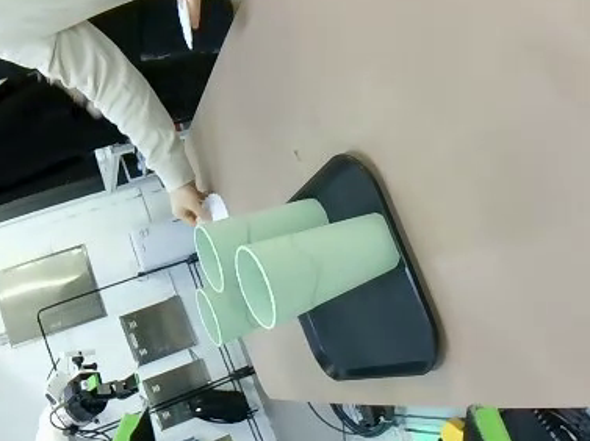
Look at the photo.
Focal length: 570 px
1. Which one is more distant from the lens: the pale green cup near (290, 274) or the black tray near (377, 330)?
The more distant is the black tray.
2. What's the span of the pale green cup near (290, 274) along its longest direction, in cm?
About 16.6 centimetres, I think.
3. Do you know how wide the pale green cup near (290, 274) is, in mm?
Probably around 72 millimetres.
